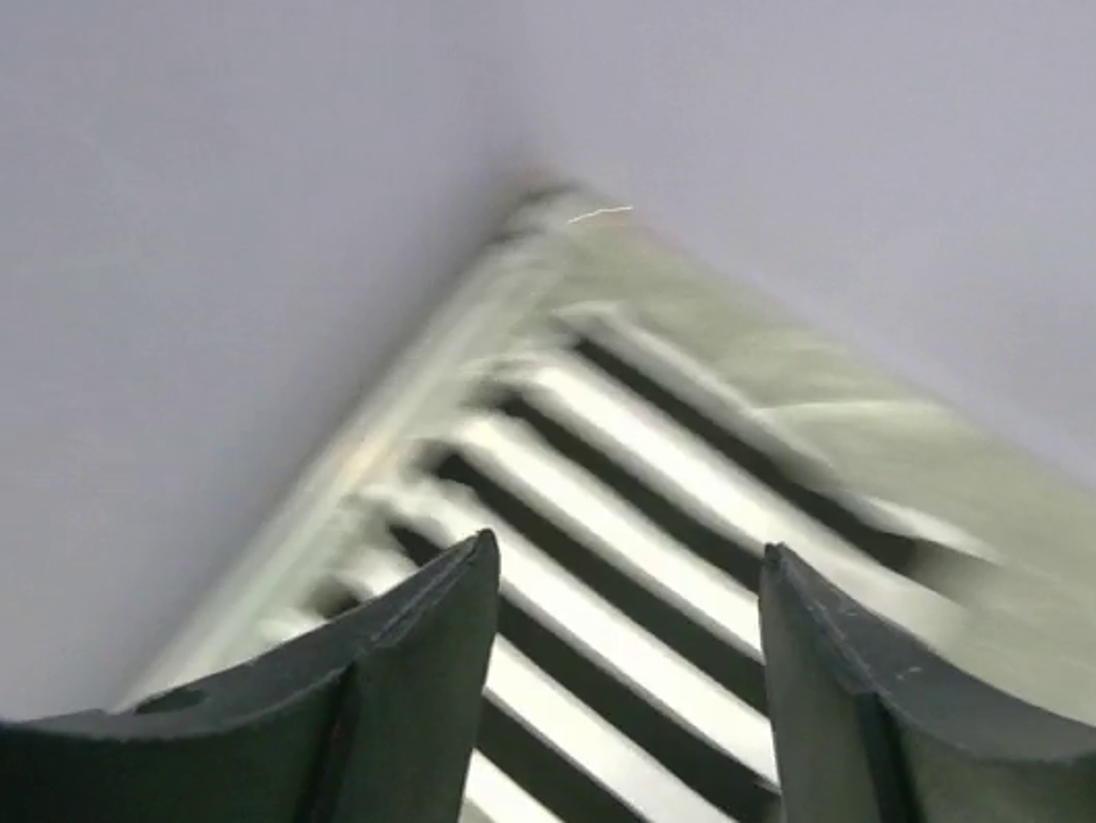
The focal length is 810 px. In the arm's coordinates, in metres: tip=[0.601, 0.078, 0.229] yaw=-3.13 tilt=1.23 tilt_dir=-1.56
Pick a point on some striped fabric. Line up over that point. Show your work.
Striped fabric: pixel (632, 490)
Going straight down, the gripper lands at: (654, 672)
Error right in the picture ≈ -0.011 m
Error up in the picture ≈ 0.080 m
Picture right, in the arm's axes = (cos(yaw), sin(yaw)) = (cos(-3.13), sin(-3.13)) = (-1.000, -0.012)
Picture up, in the arm's axes = (-sin(yaw), cos(yaw)) = (0.012, -1.000)
Move = error right × picture right + error up × picture up = -0.011 × (-1.000, -0.012) + 0.080 × (0.012, -1.000) = (0.012, -0.080) m
Goal = tip + move = (0.601, 0.078) + (0.012, -0.080) = (0.613, -0.002) m
Distance to move = √(0.012² + (-0.080)²) = 0.081 m
Lined up already (within 0.02 m)? 0.081 ≥ 0.02, so no
